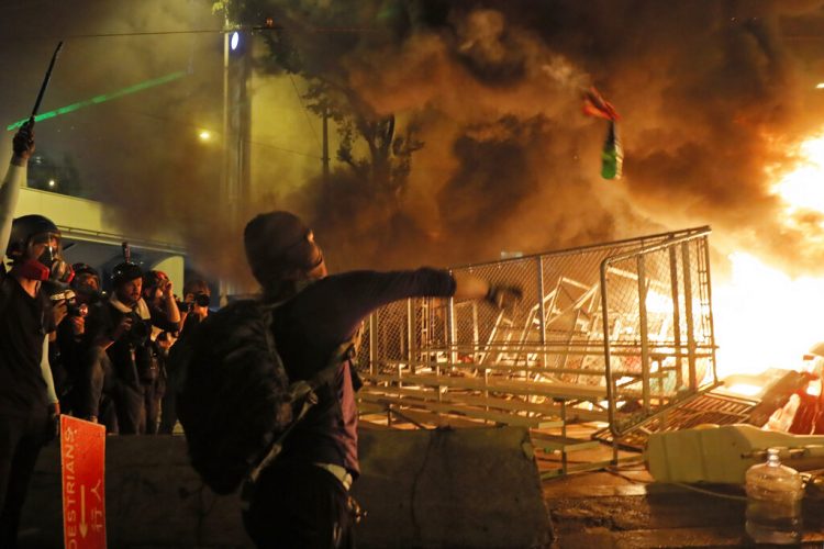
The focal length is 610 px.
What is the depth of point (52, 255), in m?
3.162
